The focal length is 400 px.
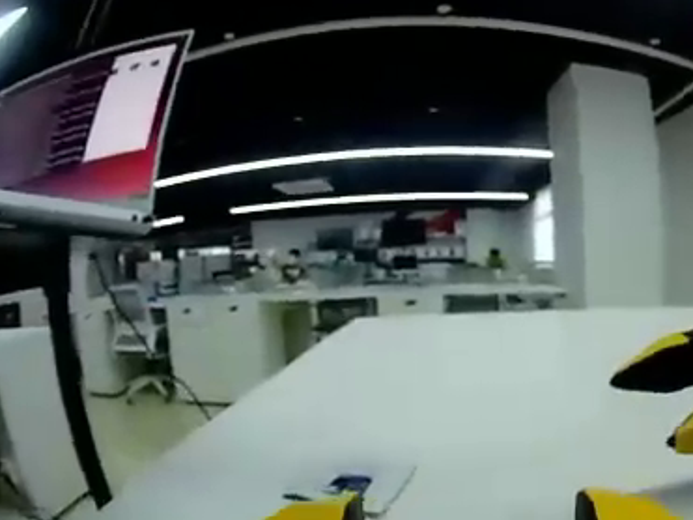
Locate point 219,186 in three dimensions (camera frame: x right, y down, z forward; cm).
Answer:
(-190.5, -109.2, 558.3)

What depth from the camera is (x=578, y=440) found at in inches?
8.51

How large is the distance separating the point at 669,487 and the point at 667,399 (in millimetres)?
162

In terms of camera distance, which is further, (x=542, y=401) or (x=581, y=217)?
(x=581, y=217)

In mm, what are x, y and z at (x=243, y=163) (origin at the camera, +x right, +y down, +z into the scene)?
(-1382, -1245, 4971)

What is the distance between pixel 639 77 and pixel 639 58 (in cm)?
17.2

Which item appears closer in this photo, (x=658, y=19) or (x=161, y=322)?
(x=658, y=19)

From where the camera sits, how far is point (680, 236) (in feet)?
9.26

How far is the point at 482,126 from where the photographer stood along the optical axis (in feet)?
13.79

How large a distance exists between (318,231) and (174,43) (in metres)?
4.84

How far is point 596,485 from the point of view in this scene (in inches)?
6.19

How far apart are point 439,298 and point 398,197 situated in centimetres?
279.1

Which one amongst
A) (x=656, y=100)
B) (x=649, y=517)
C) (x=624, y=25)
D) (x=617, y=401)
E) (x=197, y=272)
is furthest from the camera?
(x=197, y=272)

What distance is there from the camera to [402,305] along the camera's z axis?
2466 mm

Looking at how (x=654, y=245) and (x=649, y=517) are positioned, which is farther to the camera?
(x=654, y=245)

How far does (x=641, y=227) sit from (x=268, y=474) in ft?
10.06

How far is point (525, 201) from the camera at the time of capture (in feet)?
15.42

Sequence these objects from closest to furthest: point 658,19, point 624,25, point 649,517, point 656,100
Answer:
point 649,517, point 658,19, point 624,25, point 656,100

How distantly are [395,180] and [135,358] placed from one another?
12.164ft

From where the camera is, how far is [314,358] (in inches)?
22.73

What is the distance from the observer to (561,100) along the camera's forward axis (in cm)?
281.9

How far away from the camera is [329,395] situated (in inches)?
15.38

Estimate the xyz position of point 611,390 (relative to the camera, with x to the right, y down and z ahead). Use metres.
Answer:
(0.249, 0.122, 0.302)
